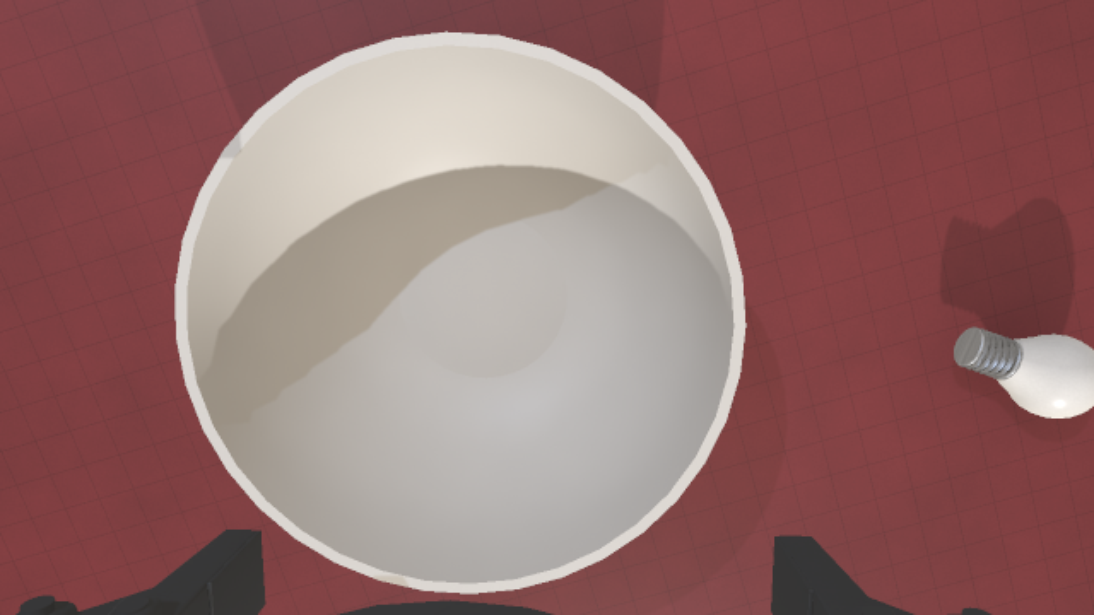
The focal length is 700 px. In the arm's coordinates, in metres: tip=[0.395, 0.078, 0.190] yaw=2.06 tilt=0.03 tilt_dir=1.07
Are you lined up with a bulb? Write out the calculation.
Bulb: at (1033, 369)
Spot straight below the gripper: (530, 417)
Error right in the image ≈ 0.159 m
Error up in the image ≈ 0.020 m
Image right, in the arm's axes = (cos(yaw), sin(yaw)) = (cos(2.06), sin(2.06)) = (-0.470, 0.883)
Image up, in the arm's axes = (-sin(yaw), cos(yaw)) = (-0.883, -0.470)
Move = error right × image right + error up × image up = 0.159 × (-0.470, 0.883) + 0.020 × (-0.883, -0.470) = (-0.092, 0.131) m
Goal = tip + move = (0.395, 0.078) + (-0.092, 0.131) = (0.303, 0.209) m
Length of the move = √((-0.092)² + 0.131²) = 0.160 m
Lined up (within 0.02 m)? 0.160 ≥ 0.02, so no
